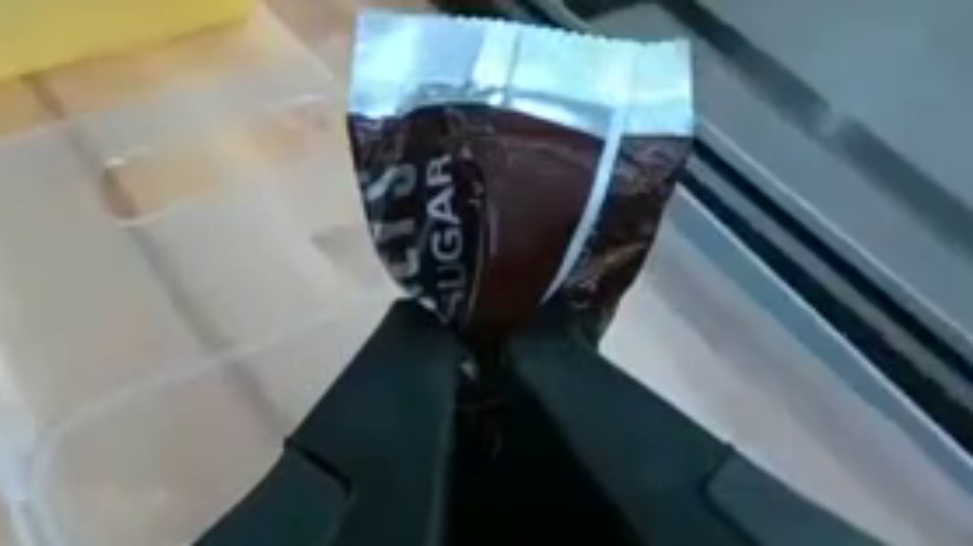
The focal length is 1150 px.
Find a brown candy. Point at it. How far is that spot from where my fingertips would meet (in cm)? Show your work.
Where the fingertips would meet: pixel (500, 368), depth ≈ 10.9 cm
Brown candy: pixel (509, 183), depth ≈ 10.0 cm
Ahead = object depth - fingertip depth = 10.0 - 10.9 = -0.9 cm
Right of the fingertips ≈ 0.0 cm
Down from the fingertips ≈ -1.8 cm
Distance = sqrt(ahead^2 + right^2 + down^2) = sqrt((-0.9)^2 + 0.0^2 + (-1.8)^2) = 2.0 cm
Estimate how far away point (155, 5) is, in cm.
37.0
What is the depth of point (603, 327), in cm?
10.6
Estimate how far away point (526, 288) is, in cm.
10.1
